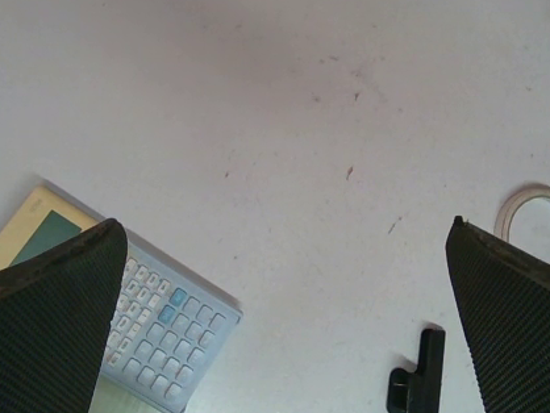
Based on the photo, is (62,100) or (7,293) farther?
(62,100)

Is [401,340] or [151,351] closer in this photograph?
[151,351]

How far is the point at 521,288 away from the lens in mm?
103

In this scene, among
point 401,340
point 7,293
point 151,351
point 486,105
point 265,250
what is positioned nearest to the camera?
point 7,293

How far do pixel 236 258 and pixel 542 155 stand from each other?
293 millimetres

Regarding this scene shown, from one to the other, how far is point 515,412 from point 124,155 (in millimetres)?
308

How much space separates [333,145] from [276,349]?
0.159 meters

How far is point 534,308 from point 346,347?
313 mm

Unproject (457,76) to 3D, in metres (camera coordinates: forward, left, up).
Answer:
(0.438, -0.159, 0.113)

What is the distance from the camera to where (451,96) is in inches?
17.14

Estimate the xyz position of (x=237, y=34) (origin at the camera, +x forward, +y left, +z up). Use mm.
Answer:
(388, 29, 131)

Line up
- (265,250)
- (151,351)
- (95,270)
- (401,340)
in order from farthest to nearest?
1. (401,340)
2. (265,250)
3. (151,351)
4. (95,270)

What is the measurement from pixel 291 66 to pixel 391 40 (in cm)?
9.3

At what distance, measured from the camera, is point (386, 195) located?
41.3 centimetres

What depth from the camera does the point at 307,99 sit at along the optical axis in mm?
400

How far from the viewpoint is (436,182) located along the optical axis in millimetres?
426

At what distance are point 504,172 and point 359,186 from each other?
0.457 feet

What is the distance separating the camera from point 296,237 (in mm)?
392

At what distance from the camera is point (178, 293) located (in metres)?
0.356

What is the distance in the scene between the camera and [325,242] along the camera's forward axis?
15.66 inches

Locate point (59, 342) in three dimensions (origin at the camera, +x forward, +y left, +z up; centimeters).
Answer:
(10.9, 4.4, -2.8)

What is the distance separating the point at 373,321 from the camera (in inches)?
15.92

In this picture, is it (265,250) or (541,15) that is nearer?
(265,250)
